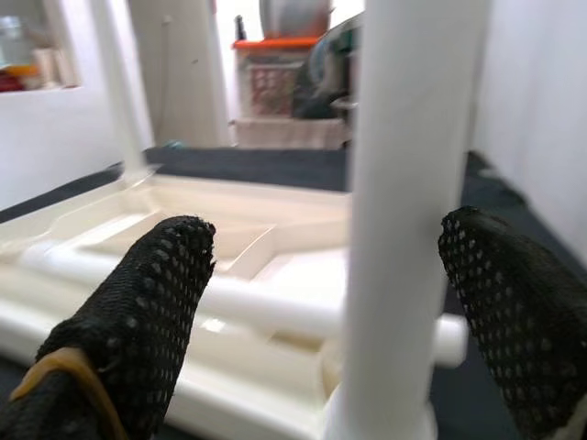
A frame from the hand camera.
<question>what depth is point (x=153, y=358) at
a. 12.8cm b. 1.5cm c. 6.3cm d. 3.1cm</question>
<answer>c</answer>
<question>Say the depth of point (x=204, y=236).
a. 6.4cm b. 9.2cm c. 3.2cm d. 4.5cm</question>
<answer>b</answer>
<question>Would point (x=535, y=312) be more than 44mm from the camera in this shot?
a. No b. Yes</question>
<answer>b</answer>
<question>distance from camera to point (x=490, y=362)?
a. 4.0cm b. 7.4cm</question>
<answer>b</answer>
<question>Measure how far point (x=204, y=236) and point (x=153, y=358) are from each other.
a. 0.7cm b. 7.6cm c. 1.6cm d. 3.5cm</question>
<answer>d</answer>
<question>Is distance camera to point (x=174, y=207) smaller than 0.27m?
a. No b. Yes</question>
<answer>a</answer>
